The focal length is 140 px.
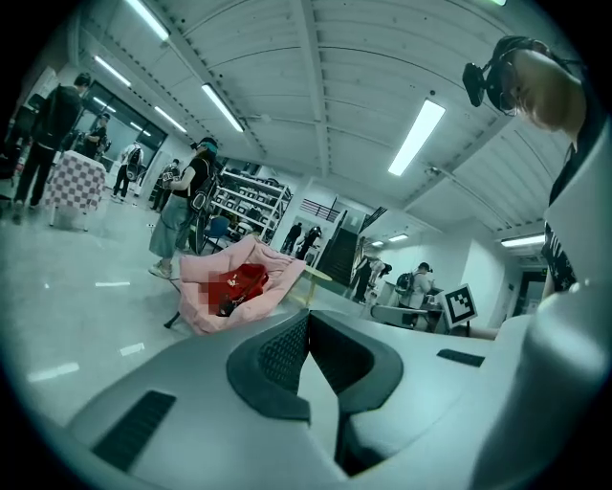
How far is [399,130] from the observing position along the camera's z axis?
59.34 inches

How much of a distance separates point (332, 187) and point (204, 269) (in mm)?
3334

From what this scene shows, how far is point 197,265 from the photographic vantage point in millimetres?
824

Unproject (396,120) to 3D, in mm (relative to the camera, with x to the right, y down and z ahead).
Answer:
(1175, -1612, 1377)

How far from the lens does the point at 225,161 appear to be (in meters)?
4.405

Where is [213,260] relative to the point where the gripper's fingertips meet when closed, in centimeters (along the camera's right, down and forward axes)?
(-71.3, 8.6, 86.8)

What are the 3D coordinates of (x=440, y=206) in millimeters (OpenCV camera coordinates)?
(2874, -780, 2415)

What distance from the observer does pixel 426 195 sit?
7.178 ft

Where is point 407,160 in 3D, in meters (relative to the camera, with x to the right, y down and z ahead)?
(1.300, -1.061, 1.495)

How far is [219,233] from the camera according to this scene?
275.5cm

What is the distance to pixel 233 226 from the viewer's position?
3.200 metres

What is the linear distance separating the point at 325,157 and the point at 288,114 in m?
1.140

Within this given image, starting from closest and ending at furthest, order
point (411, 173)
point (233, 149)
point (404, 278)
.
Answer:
point (411, 173) < point (404, 278) < point (233, 149)

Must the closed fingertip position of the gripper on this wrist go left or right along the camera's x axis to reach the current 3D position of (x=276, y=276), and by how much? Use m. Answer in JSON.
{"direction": "left", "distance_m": 0.259}

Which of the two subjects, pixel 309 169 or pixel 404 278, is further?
pixel 309 169

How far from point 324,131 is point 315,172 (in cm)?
144.6

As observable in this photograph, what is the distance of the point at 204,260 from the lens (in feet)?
2.935

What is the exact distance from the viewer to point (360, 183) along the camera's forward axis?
3.313 m

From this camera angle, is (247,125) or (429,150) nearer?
(429,150)

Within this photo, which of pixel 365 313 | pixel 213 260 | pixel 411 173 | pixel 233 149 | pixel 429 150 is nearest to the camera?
pixel 213 260

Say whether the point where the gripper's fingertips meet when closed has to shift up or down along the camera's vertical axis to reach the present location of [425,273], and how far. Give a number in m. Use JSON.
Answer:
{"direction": "down", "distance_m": 0.576}

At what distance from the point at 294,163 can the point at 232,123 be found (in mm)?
1830

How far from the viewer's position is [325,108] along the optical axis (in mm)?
1701

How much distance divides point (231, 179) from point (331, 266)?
4517 millimetres

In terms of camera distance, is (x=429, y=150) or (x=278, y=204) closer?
(x=429, y=150)

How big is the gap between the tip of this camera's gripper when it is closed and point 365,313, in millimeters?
3734

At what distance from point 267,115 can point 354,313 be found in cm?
434.6
